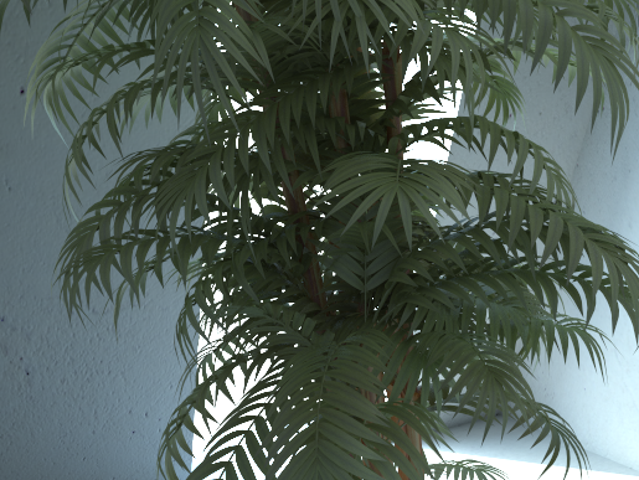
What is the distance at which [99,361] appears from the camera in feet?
9.77

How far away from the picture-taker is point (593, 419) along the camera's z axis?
3276 mm

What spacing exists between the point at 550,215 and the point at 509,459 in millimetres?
2213

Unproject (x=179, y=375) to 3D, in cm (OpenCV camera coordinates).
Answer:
(-38, 37, 312)

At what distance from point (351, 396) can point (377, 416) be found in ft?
0.28

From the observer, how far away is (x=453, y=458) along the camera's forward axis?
3.46 meters

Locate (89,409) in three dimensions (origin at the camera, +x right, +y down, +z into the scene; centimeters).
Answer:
(-61, 46, 308)

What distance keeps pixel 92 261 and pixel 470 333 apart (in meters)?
0.51

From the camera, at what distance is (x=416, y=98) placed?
1.45m

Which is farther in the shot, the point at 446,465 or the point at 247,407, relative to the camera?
the point at 446,465

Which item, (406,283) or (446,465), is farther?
(446,465)

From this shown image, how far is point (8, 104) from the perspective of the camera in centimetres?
238

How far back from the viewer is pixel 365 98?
163 cm

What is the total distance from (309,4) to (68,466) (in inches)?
87.6

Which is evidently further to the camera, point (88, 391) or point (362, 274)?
point (88, 391)

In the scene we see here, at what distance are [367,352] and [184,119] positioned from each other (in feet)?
4.40

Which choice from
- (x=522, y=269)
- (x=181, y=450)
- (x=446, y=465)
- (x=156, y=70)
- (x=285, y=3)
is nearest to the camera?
(x=156, y=70)

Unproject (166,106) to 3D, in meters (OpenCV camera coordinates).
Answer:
(-0.34, -0.30, 2.52)

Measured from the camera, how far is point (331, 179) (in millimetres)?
1249

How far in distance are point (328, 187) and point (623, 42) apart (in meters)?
0.63

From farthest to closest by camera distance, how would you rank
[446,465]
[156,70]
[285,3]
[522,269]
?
[446,465], [285,3], [522,269], [156,70]

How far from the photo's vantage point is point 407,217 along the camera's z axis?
1170mm

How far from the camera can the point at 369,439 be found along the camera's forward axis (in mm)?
1194
